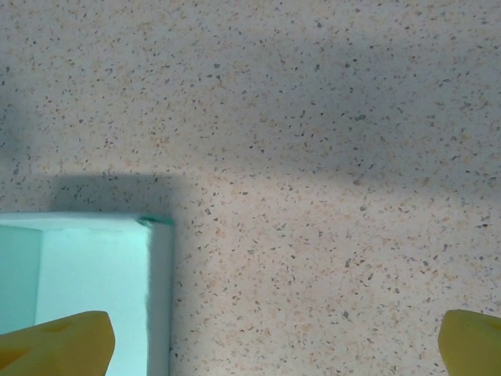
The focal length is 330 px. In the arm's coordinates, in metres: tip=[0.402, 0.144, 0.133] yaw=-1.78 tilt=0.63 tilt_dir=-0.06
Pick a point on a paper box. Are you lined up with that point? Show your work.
Paper box: at (68, 264)
Where the gripper would land if lowered vertically: (293, 289)
Offset right in the image ≈ -0.159 m
Offset up in the image ≈ 0.015 m
Image right, in the arm's axes = (cos(yaw), sin(yaw)) = (cos(-1.78), sin(-1.78)) = (-0.208, -0.978)
Image up, in the arm's axes = (-sin(yaw), cos(yaw)) = (0.978, -0.208)
Move = offset right * image right + offset up * image up = -0.159 * (-0.208, -0.978) + 0.015 * (0.978, -0.208) = (0.048, 0.152) m
Target = tip + move = (0.402, 0.144) + (0.048, 0.152) = (0.450, 0.296) m
Length of the move = sqrt(0.048^2 + 0.152^2) = 0.159 m
Lined up (within 0.02 m)? 0.159 >= 0.02, so no
